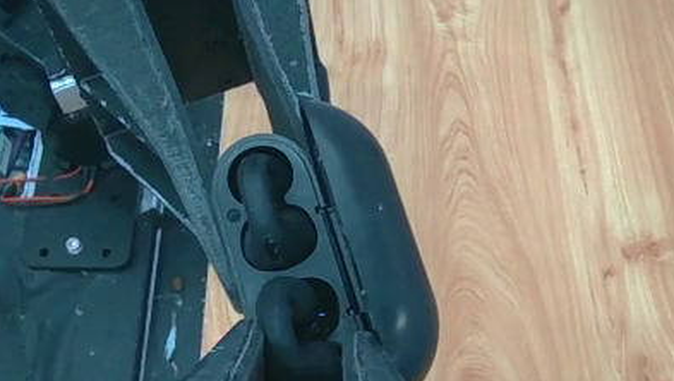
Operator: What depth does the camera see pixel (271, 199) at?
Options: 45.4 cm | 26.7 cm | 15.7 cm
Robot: 15.7 cm
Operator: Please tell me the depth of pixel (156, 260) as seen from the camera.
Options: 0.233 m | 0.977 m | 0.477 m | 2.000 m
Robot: 0.477 m
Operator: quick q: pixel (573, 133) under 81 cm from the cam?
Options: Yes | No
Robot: Yes
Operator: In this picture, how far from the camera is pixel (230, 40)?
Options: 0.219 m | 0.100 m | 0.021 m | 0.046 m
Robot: 0.219 m
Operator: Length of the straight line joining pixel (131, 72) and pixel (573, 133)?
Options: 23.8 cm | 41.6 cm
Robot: 41.6 cm
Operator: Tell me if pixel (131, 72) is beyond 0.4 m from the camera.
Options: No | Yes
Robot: No
